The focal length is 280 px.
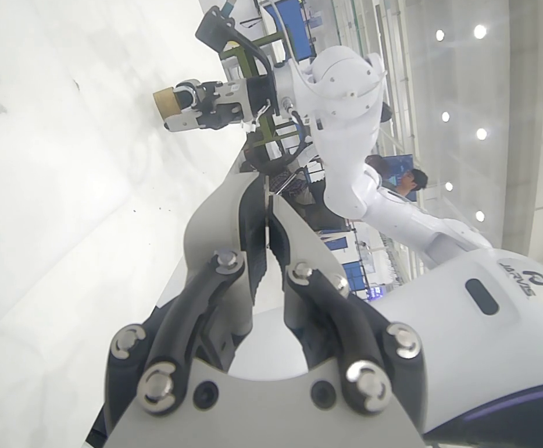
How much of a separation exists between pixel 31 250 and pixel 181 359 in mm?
210

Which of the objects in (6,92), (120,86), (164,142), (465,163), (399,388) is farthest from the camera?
(465,163)

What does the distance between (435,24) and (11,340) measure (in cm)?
556.8

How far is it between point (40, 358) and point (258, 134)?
85.11 inches

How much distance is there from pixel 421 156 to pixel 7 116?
6.009m

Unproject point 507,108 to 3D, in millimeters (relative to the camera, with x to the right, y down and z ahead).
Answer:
(3204, -1544, 3451)

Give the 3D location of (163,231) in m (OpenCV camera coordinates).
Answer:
(-0.143, 0.010, 0.369)

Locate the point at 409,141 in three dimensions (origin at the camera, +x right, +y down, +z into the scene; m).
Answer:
(2.690, -1.592, 5.211)

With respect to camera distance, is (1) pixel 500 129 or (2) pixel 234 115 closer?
(2) pixel 234 115

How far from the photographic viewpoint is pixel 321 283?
0.088m

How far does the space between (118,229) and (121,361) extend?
10.11 inches

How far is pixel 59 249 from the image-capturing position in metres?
0.227

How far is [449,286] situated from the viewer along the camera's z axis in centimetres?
44.5

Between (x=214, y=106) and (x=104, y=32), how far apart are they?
0.524 ft

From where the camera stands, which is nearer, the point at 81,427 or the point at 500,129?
the point at 81,427

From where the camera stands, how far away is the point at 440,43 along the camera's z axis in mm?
3942

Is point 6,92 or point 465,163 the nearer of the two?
point 6,92

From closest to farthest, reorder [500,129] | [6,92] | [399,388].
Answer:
[399,388] → [6,92] → [500,129]

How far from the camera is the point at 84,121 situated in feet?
0.886

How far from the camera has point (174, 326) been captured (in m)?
0.075

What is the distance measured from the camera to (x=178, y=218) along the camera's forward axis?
0.409m

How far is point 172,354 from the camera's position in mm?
68

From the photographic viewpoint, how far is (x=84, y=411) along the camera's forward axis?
221mm
